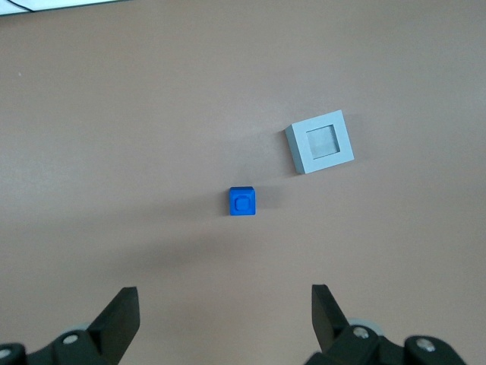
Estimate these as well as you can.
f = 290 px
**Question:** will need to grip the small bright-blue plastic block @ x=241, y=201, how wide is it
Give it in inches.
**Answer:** Approx. 1.8 in.

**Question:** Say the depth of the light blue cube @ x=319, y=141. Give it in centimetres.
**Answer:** Approx. 51.8 cm.

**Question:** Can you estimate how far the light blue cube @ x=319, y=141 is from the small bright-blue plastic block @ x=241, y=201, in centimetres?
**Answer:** Approx. 17.2 cm.

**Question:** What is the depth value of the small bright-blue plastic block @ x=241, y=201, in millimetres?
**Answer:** Approx. 515 mm.

